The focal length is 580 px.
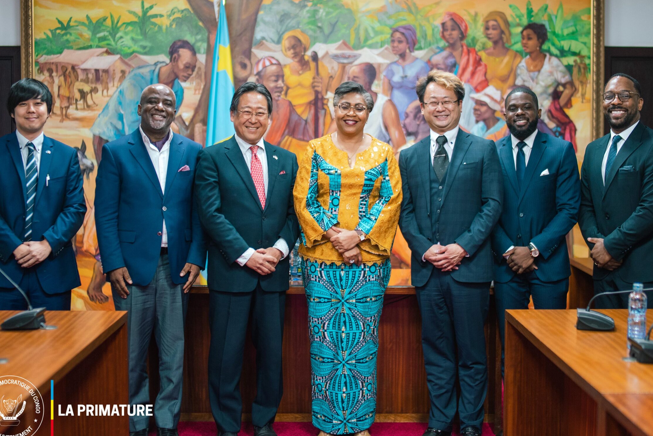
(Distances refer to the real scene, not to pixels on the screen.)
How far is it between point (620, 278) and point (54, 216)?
2.91 meters

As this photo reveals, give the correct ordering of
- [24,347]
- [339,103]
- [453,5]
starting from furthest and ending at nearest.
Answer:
1. [453,5]
2. [339,103]
3. [24,347]

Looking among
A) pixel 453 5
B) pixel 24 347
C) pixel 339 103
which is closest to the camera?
pixel 24 347

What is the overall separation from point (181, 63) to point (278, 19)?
0.82m

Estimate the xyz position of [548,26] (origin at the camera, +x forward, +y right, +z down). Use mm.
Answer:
(4584, 1749, -1510)

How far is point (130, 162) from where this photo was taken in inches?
117

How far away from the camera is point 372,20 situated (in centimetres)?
454

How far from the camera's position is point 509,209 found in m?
3.07

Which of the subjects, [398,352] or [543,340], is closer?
[543,340]

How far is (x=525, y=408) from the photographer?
8.26ft

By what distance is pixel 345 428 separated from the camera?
2963 millimetres

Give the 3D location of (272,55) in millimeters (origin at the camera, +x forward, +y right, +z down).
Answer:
(4559, -423, -1274)

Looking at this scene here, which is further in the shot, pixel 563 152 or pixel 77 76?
pixel 77 76

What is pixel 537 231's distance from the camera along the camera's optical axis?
3033 millimetres

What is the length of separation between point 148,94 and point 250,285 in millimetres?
1109

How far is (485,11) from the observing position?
15.0 ft

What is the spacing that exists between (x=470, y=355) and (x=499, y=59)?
2603 mm

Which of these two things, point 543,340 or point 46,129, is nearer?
point 543,340

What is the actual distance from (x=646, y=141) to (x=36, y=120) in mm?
3130

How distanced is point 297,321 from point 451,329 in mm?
859

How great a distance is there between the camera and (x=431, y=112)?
299 cm

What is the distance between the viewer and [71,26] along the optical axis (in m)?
4.55

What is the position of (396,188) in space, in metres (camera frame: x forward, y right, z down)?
(2.94, 0.35, -0.15)
